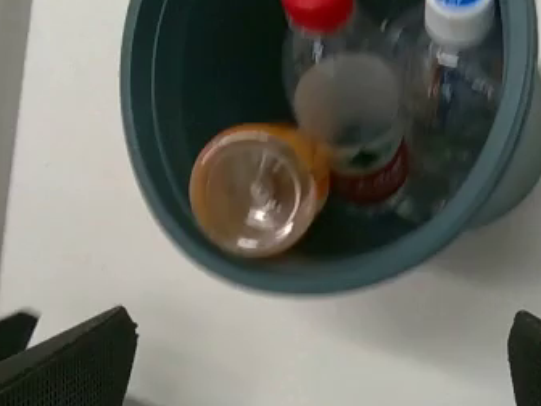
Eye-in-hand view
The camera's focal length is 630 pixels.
Prompt: Is a finger opening of 9 centimeters too small for the orange bottle at (256, 187)? Write 1 for yes and 0 for no.
Response: 0

Prompt: How far should the orange bottle at (256, 187) move left/right, up/down and forward/back, in the camera's frame, to reach where the bin at (519, 45) is? Give it in centimetres.
Response: 11.4 centimeters to the right, 5.2 centimeters up, 5.6 centimeters back.

Prompt: what move in the camera's directions, left/right, up/down and forward/back, gets the red-capped bottle at (334, 78) to where the bin at (519, 45) is? Give it in centimetres.
Response: 7.6 centimeters to the right, 0.0 centimeters up, 4.9 centimeters back.

